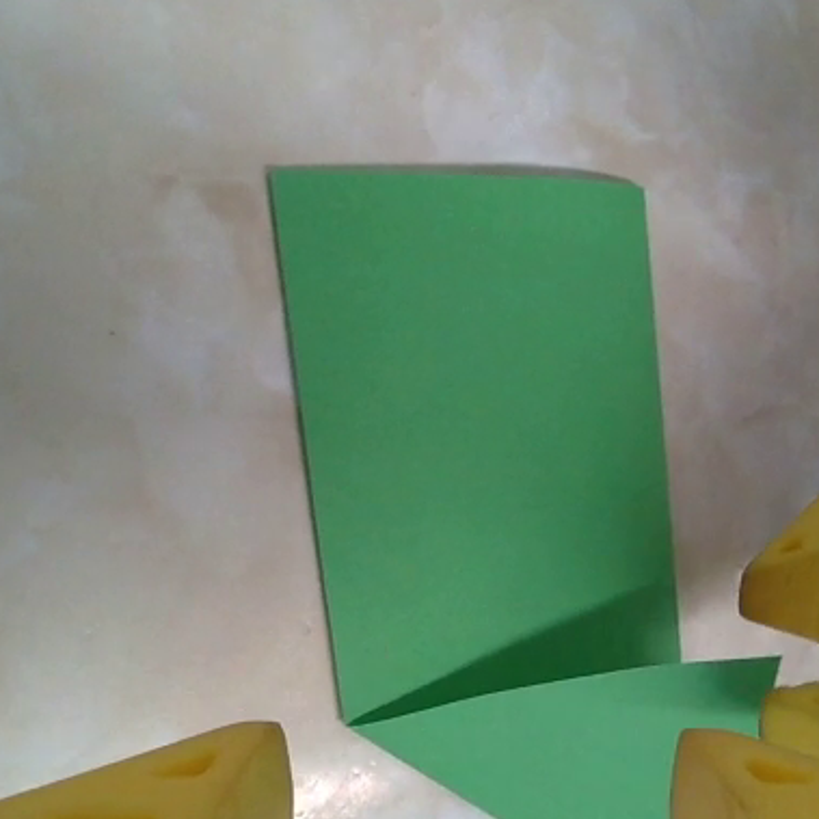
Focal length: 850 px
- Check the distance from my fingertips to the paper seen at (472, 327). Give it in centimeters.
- Around 10.0 centimeters
